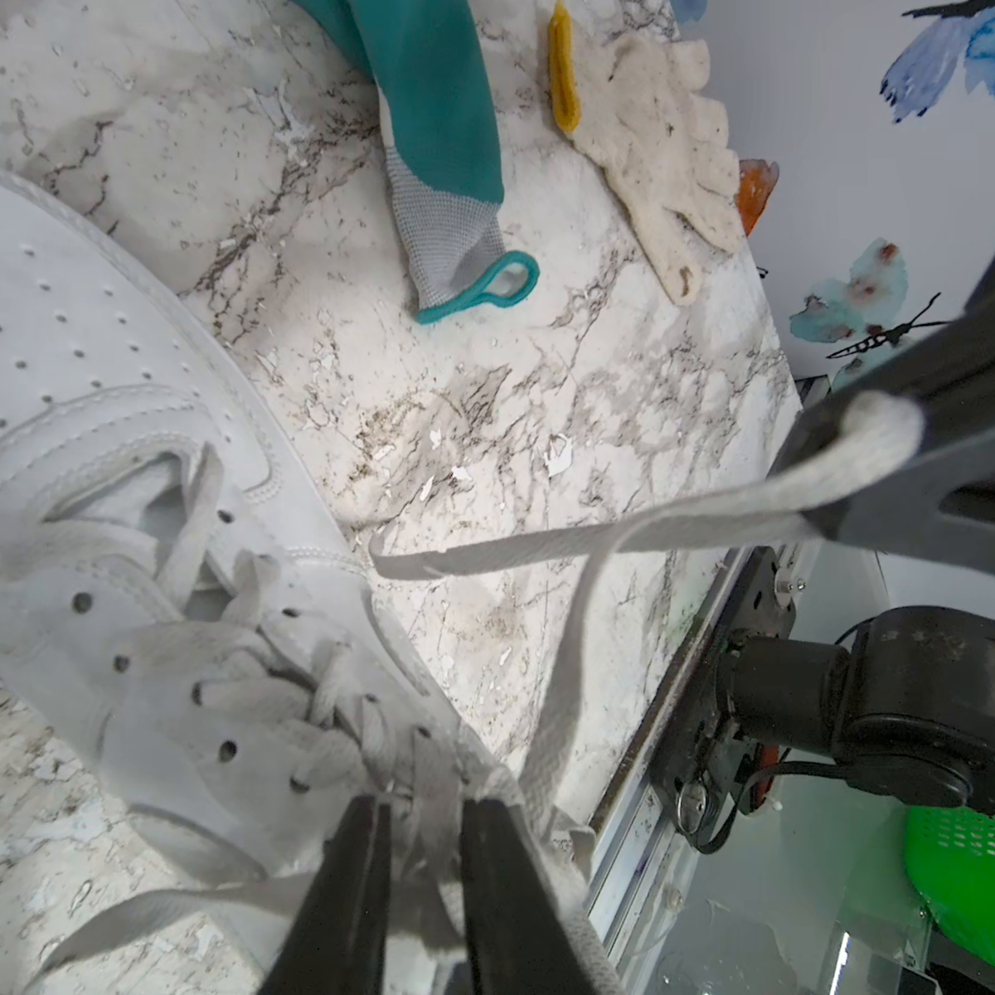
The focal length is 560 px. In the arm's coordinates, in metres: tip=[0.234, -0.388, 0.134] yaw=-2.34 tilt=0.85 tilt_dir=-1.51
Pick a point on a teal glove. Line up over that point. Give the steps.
Teal glove: at (409, 43)
Spot straight below the gripper: (424, 823)
Offset right in the image: about 0.049 m (measured in the arm's xy plane; from this camera angle, the point appears left of the landing spot)
Offset up in the image: about 0.226 m
Image right, in the arm's axes = (cos(yaw), sin(yaw)) = (cos(-2.34), sin(-2.34)) = (-0.696, -0.718)
Image up, in the arm's axes = (-sin(yaw), cos(yaw)) = (0.718, -0.696)
Move = offset right * image right + offset up * image up = 0.049 * (-0.696, -0.718) + 0.226 * (0.718, -0.696) = (0.128, -0.192) m
Goal = tip + move = (0.234, -0.388) + (0.128, -0.192) = (0.362, -0.580) m
Length of the move = sqrt(0.128^2 + (-0.192)^2) = 0.231 m
Already lined up (within 0.02 m)? 0.231 >= 0.02, so no
